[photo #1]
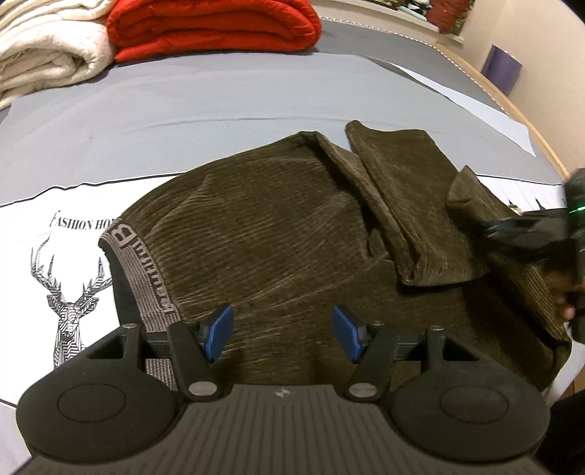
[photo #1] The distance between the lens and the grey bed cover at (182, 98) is 481 mm.
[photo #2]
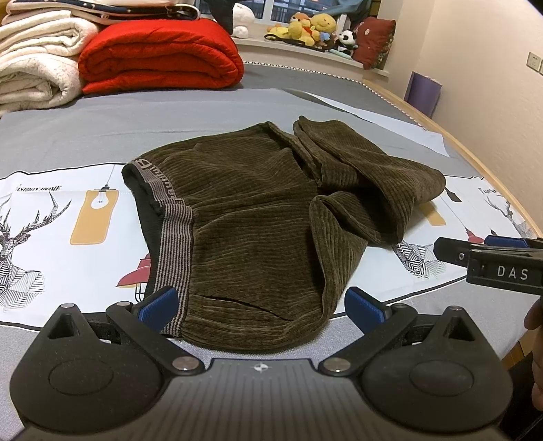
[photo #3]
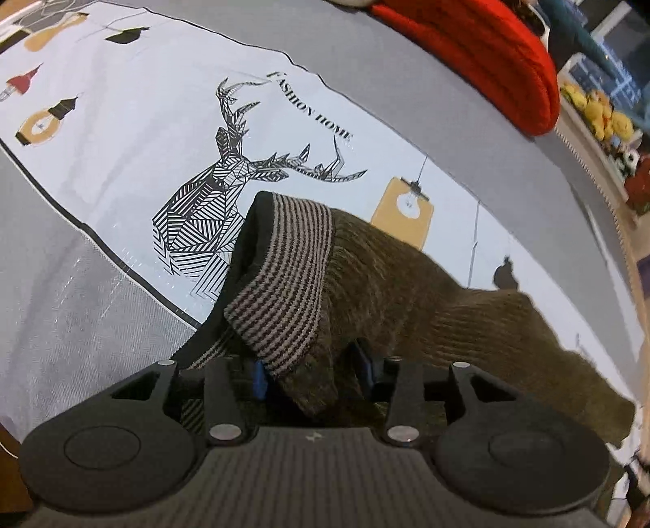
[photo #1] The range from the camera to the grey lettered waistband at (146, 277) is 265 mm.
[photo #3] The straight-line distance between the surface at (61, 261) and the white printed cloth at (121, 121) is 143 mm.
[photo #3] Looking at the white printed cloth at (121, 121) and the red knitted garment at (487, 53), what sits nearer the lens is the white printed cloth.
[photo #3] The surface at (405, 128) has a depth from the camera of 373 mm.
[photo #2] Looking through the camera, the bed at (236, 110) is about 713 mm away.
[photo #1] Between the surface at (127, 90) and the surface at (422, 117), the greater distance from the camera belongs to the surface at (422, 117).
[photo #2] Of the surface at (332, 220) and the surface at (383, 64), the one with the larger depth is the surface at (383, 64).
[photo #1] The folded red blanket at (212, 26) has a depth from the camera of 549 mm.
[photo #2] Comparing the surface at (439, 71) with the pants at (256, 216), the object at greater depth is the surface at (439, 71).
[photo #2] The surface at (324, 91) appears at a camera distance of 1062 mm.
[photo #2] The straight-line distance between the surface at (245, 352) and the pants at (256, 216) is 160 mm.
